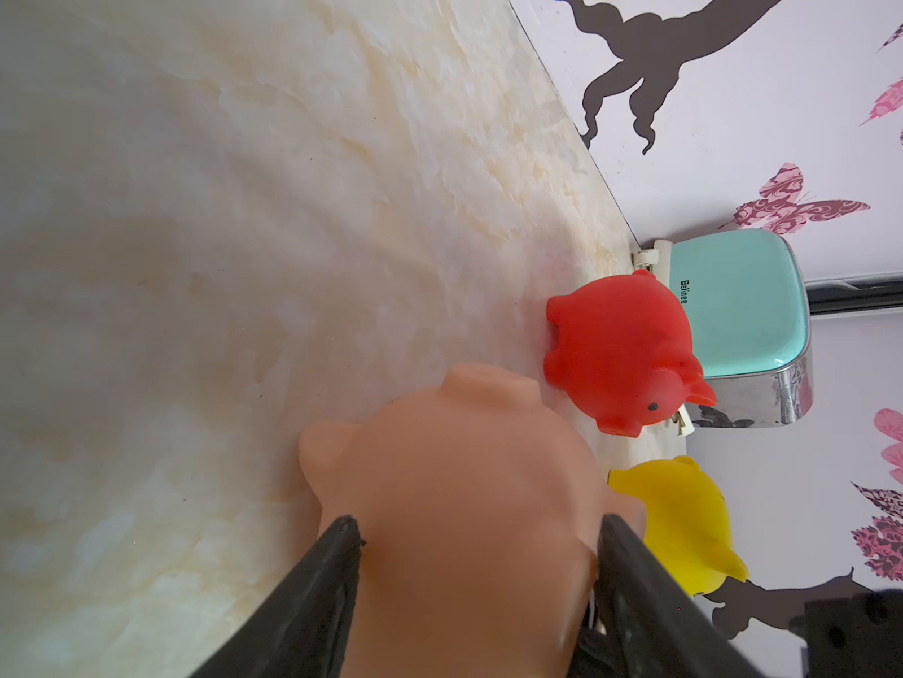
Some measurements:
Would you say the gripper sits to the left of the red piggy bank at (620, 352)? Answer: Yes
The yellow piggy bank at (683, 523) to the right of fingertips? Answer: Yes
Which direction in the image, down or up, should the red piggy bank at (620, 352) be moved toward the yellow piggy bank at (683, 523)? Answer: Down
